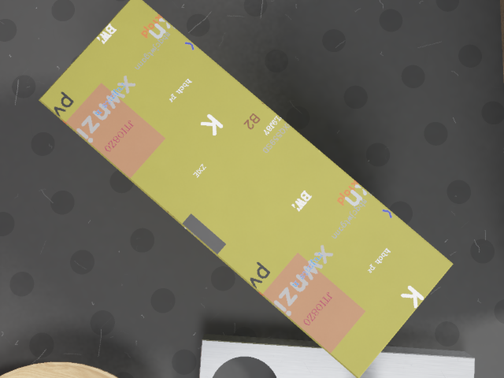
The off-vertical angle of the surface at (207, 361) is 90 deg.
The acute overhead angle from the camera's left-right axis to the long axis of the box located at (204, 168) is 41 deg.
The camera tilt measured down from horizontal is 86 deg.
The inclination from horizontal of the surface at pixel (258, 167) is 0 deg.
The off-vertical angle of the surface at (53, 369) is 48 deg.
